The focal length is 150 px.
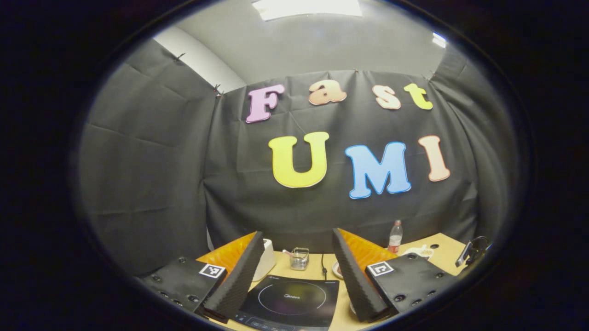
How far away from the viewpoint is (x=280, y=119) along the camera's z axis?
35.35 inches

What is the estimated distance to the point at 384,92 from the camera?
0.772 meters

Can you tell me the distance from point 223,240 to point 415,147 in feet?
4.630

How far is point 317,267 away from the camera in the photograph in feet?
1.815

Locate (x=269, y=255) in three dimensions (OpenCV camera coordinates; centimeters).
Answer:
(-11.7, 46.6, 56.7)

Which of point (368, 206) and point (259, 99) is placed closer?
point (368, 206)

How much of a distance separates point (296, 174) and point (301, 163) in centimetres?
7.4

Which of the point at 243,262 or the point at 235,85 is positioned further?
the point at 235,85

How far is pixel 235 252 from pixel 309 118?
0.875m

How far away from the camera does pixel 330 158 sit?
30.27 inches

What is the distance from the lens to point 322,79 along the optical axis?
0.924 m

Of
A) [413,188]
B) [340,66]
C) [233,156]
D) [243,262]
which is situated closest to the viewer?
[243,262]

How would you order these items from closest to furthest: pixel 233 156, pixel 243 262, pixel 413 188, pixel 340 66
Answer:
pixel 243 262 < pixel 413 188 < pixel 233 156 < pixel 340 66

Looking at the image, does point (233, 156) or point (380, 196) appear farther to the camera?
point (233, 156)

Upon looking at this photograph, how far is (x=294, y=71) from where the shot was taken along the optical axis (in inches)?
82.84

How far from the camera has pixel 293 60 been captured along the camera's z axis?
183.2 cm

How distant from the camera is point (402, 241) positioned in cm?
57.6

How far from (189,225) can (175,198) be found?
21.2 centimetres

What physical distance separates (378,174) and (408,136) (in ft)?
1.162

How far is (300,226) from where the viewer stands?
75.0cm

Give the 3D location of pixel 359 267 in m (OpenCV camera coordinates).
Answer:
(0.046, 0.080, 0.073)

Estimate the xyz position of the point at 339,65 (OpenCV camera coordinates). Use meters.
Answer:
(0.773, -1.981, 1.836)

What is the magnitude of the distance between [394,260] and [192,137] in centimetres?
116.5
